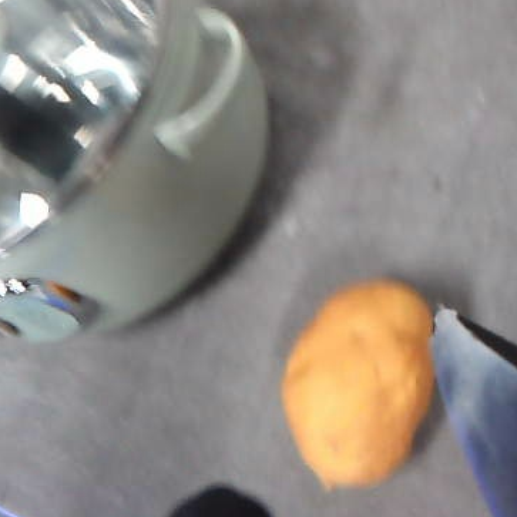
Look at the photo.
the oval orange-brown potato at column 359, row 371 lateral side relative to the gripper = right
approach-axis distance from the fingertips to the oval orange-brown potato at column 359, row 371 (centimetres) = 12.0
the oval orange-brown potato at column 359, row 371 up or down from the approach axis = down
